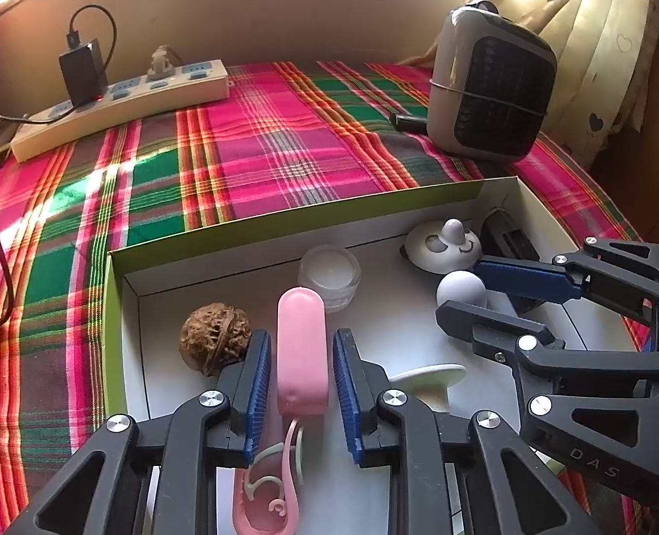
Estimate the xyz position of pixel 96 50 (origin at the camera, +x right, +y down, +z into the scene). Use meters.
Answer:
(-0.227, -0.219, 0.187)

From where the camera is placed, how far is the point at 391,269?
0.160m

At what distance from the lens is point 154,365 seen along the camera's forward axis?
4.44 inches

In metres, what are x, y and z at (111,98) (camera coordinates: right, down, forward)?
(-0.213, -0.170, 0.219)

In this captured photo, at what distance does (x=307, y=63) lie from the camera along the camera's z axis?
1.179 feet

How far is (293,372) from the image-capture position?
10.0cm

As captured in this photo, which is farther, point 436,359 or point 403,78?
point 403,78

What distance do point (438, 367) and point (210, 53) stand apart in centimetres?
46.3

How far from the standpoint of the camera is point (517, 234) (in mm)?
160

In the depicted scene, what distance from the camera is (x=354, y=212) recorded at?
144mm

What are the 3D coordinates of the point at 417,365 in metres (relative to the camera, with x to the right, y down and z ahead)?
(0.040, 0.044, 0.131)

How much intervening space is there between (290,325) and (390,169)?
6.07 inches

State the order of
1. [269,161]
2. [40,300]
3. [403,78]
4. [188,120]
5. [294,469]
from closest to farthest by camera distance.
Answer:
[294,469] < [40,300] < [269,161] < [188,120] < [403,78]

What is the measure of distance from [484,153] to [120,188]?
0.290m

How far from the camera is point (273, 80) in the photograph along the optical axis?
0.307 m

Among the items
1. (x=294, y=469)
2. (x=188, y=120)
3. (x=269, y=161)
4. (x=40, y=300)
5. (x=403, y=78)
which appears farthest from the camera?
(x=403, y=78)

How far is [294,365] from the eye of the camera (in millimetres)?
102

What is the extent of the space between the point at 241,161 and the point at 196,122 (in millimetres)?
81

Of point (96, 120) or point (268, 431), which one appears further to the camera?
point (96, 120)

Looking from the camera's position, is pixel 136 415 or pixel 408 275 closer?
pixel 136 415

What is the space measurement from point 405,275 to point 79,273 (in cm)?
18.0

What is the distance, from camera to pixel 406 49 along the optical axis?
0.426 m

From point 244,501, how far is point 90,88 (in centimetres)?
35.3
